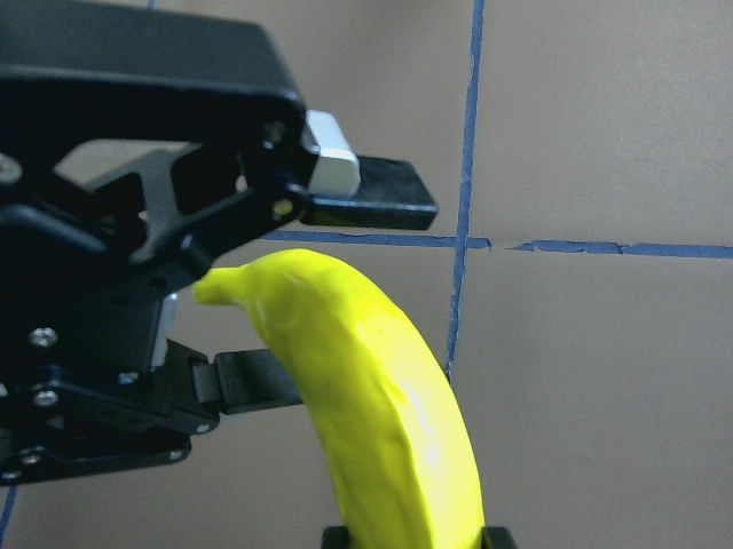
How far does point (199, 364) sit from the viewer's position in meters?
0.20

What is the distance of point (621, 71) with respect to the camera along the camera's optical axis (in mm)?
470

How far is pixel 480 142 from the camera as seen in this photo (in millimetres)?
484

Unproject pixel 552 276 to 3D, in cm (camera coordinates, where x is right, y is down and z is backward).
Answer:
(15.1, 0.3, -43.3)

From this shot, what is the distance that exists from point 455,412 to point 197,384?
102mm

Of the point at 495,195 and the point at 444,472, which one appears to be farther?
the point at 495,195

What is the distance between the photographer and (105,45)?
0.11m

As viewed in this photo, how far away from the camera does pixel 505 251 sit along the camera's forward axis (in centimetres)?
44.9

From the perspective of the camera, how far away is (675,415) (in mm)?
383

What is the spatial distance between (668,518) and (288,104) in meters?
0.40

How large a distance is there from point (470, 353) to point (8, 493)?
45.1 centimetres

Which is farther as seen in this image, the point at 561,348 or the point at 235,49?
the point at 561,348

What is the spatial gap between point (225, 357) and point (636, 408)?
0.32m

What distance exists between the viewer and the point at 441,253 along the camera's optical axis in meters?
0.46

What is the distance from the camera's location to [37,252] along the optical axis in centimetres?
11.9

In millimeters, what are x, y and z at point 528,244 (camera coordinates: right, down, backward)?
(135, -24, -446)

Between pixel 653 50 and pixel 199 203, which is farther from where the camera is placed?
pixel 653 50

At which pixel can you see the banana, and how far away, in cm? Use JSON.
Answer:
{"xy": [378, 402], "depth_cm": 12.7}
